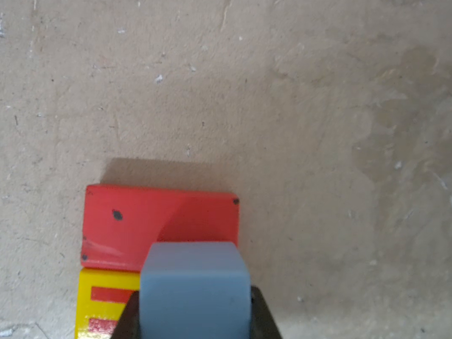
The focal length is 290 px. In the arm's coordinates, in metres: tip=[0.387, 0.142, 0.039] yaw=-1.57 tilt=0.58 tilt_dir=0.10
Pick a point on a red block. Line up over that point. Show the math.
Red block: at (134, 228)
Where the gripper would land: (184, 308)
Offset right in the picture ≈ -0.019 m
Offset up in the picture ≈ 0.022 m
Picture right, in the arm's axes = (cos(yaw), sin(yaw)) = (cos(-1.57), sin(-1.57)) = (0.001, -1.000)
Picture up, in the arm's axes = (-sin(yaw), cos(yaw)) = (1.000, 0.001)
Move = offset right · picture right + offset up · picture up = -0.019 · (0.001, -1.000) + 0.022 · (1.000, 0.001) = (0.022, 0.019) m
Goal = tip + move = (0.387, 0.142) + (0.022, 0.019) = (0.409, 0.161) m
Length of the move = √(0.022² + 0.019²) = 0.029 m
Lined up before the move (within 0.02 m)? 0.029 ≥ 0.02, so no
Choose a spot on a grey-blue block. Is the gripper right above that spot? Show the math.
Grey-blue block: at (195, 303)
Where the gripper would land: (184, 308)
Offset right in the picture ≈ 0.005 m
Offset up in the picture ≈ 0.009 m
Picture right, in the arm's axes = (cos(yaw), sin(yaw)) = (cos(-1.57), sin(-1.57)) = (0.001, -1.000)
Picture up, in the arm's axes = (-sin(yaw), cos(yaw)) = (1.000, 0.001)
Move = offset right · picture right + offset up · picture up = 0.005 · (0.001, -1.000) + 0.009 · (1.000, 0.001) = (0.009, -0.005) m
Goal = tip + move = (0.387, 0.142) + (0.009, -0.005) = (0.396, 0.137) m
Length of the move = √(0.009² + (-0.005)²) = 0.010 m
Lined up (within 0.02 m)? 0.010 < 0.02, so yes
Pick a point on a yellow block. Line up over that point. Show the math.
Yellow block: at (100, 311)
Where the gripper would land: (184, 308)
Offset right in the picture ≈ -0.032 m
Offset up in the picture ≈ -0.007 m
Picture right, in the arm's axes = (cos(yaw), sin(yaw)) = (cos(-1.57), sin(-1.57)) = (0.001, -1.000)
Picture up, in the arm's axes = (-sin(yaw), cos(yaw)) = (1.000, 0.001)
Move = offset right · picture right + offset up · picture up = -0.032 · (0.001, -1.000) + (-0.007) · (1.000, 0.001) = (-0.007, 0.032) m
Goal = tip + move = (0.387, 0.142) + (-0.007, 0.032) = (0.380, 0.174) m
Length of the move = √((-0.007)² + 0.032²) = 0.033 m
Lined up before the move (within 0.02 m)? 0.033 ≥ 0.02, so no
